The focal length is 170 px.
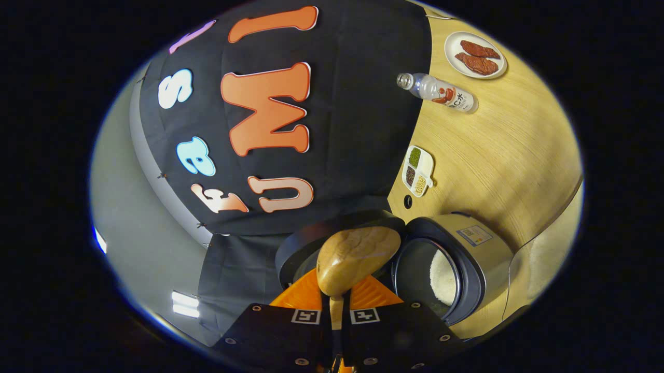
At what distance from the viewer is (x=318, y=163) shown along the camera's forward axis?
64.9 centimetres

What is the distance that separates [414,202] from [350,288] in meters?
0.569

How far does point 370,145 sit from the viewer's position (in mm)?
600

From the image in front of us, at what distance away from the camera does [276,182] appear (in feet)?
2.313

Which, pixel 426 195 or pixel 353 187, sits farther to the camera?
pixel 353 187

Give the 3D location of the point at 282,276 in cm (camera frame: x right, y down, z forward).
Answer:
(-7.3, 14.3, 20.5)

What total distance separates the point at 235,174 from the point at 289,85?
490mm

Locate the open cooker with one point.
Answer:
(451, 270)

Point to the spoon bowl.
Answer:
[357, 259]

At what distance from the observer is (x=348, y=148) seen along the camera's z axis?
0.609 m

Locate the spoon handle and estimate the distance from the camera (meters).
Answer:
(336,311), 0.073 meters

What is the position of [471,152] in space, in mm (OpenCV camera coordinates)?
(323, -101, 278)

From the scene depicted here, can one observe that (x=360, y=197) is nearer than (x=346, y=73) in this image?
No

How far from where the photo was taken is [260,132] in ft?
1.723

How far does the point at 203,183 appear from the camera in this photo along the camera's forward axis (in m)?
0.689

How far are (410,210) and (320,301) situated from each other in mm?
618

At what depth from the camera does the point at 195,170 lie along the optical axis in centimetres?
62.2

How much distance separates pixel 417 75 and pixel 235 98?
53.5 cm

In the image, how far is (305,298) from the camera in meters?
0.082

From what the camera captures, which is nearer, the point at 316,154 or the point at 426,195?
the point at 426,195
